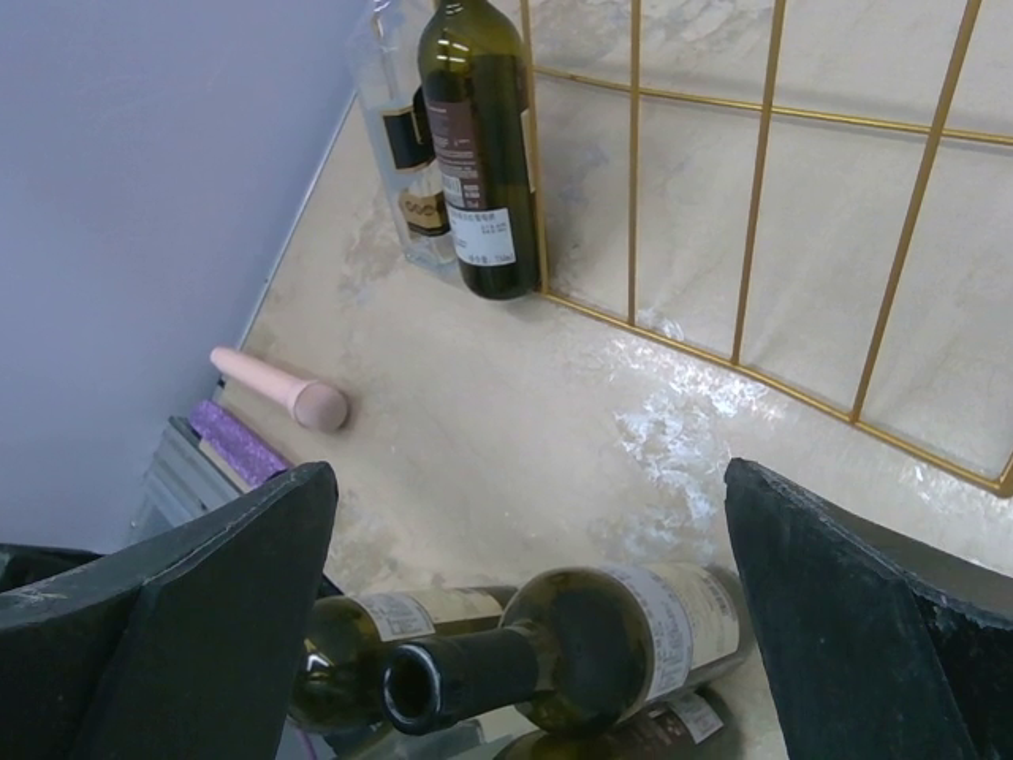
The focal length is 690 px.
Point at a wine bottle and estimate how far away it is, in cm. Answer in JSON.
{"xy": [470, 54], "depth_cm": 44.4}
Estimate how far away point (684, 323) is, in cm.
51.2
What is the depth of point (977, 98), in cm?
43.3
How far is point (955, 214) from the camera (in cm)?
42.7
